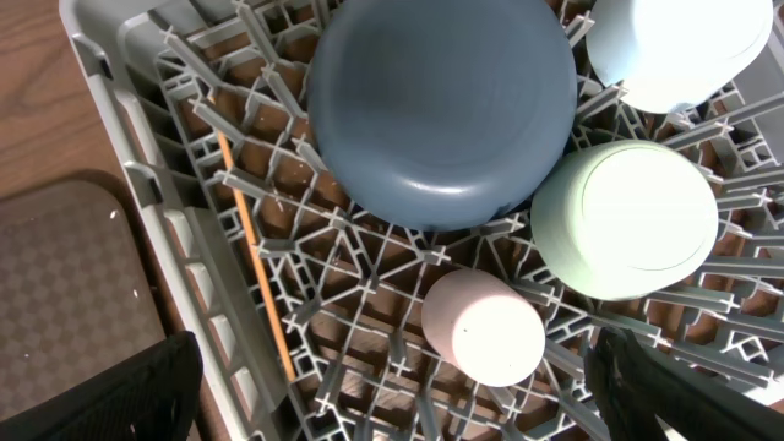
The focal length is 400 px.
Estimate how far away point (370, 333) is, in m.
0.340
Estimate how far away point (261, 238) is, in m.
0.337
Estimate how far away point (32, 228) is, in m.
0.345
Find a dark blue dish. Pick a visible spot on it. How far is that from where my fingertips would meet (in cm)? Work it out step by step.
Where the fingertips would meet: pixel (387, 364), depth: about 9.5 cm
Dark blue dish: pixel (442, 110), depth: about 25.2 cm
Forward = object depth - fingertip depth = 25.2 - 9.5 = 15.7 cm
Right of the fingertips: about 3.5 cm
Down from the fingertips: about -10.3 cm
Distance = sqrt(forward^2 + right^2 + down^2) = sqrt(15.7^2 + 3.5^2 + (-10.3)^2) = 19.1 cm
